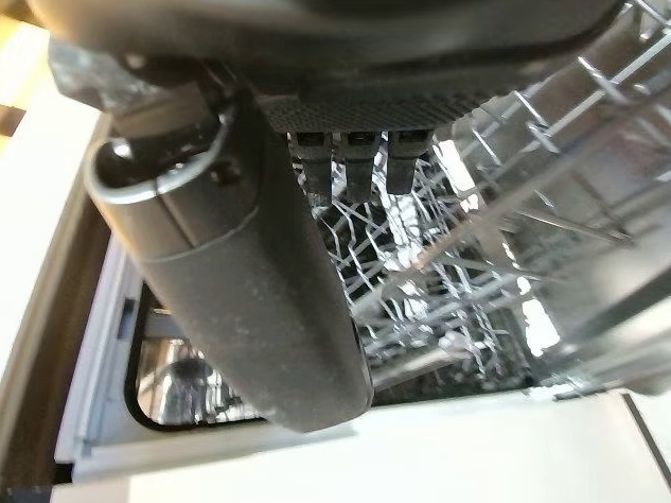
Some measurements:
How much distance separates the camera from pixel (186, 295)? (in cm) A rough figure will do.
5 centimetres
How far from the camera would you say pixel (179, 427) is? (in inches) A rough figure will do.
8 inches
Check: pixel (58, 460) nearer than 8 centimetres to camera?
no
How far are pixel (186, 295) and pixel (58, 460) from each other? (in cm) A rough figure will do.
19 centimetres
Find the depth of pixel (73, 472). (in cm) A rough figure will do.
16 centimetres
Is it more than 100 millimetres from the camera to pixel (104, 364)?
yes
